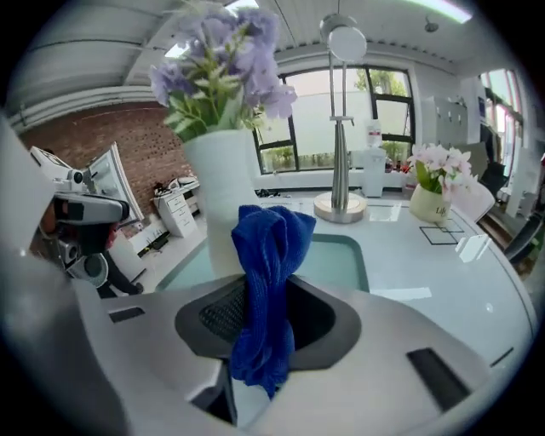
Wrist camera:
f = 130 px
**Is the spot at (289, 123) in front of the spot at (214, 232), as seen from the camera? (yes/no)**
no

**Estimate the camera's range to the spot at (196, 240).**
1.86 metres

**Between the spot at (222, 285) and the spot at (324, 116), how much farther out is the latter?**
2.06 metres

